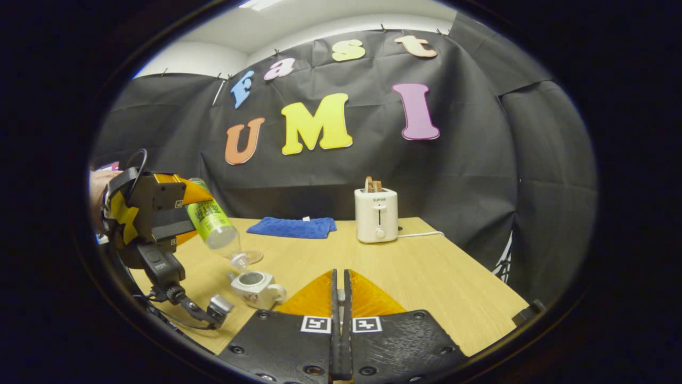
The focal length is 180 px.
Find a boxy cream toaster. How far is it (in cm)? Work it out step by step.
Pixel: (375, 198)
Edges: (355, 210), (397, 208)
Apparent size = √((397 − 355)² + (210 − 208)²) = 42 px
True size ≈ 12.3 cm
Depth = focal length × true size ÷ apparent size = 180 × 12.3 ÷ 42 = 52.7 cm
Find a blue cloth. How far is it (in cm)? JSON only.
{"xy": [316, 228], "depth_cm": 68.3}
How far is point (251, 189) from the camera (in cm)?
91.9
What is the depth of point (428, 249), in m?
0.42
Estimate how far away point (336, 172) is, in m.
0.77
